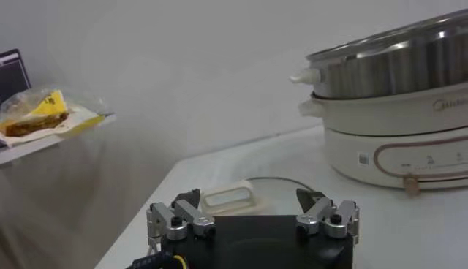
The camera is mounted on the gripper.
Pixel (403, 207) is 0.0 centimetres above the work surface.
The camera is 23.8 centimetres above the work surface.
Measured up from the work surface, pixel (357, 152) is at 6.3 centimetres.
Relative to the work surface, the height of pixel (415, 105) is 13.2 centimetres.
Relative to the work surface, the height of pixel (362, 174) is 2.6 centimetres.
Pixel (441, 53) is 18.8 centimetres above the work surface.
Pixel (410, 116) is 11.8 centimetres above the work surface.
